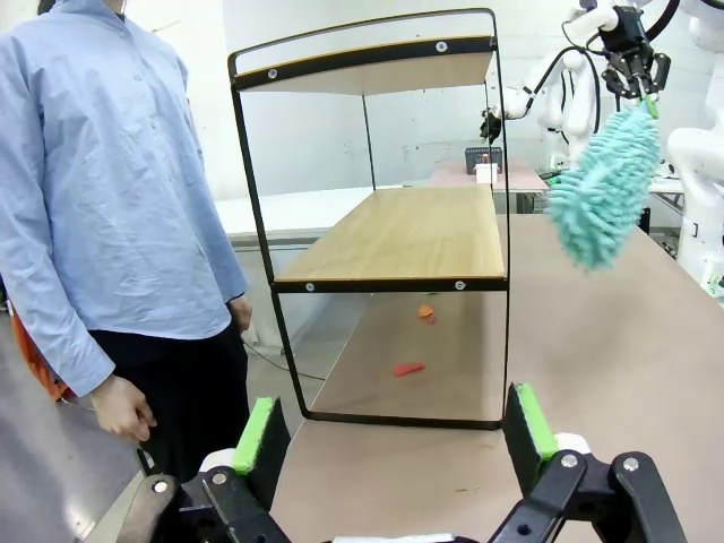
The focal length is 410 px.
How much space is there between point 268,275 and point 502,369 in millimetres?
286

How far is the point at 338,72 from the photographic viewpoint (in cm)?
28.6

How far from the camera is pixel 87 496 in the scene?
120.3 centimetres

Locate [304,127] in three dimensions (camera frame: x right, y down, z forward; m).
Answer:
(-0.416, -1.046, 2.421)

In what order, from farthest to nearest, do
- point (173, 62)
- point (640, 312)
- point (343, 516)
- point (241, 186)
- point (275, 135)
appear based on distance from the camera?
point (275, 135) > point (241, 186) > point (173, 62) > point (640, 312) > point (343, 516)

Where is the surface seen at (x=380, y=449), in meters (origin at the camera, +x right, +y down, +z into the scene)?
(0.010, 0.148, 0.366)

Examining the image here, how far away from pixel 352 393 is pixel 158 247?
1.083 feet

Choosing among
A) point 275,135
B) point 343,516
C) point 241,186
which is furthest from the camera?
point 275,135

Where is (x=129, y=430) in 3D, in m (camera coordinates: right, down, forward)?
(-0.328, 0.188, 0.468)

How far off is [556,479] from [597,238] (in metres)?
0.310

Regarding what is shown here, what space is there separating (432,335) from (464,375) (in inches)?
3.98

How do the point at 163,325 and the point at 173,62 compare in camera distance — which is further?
the point at 173,62

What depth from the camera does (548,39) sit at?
8.646ft

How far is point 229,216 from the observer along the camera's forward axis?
1537mm

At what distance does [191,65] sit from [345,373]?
6.145 ft

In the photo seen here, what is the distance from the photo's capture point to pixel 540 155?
2934mm

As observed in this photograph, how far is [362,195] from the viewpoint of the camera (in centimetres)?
155.1

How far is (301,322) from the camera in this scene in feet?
7.502

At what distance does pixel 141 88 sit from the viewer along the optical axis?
48.0cm

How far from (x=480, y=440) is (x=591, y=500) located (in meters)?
0.290

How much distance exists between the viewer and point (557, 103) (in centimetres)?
223.7

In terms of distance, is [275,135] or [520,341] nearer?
[520,341]

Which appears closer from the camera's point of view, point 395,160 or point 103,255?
point 103,255
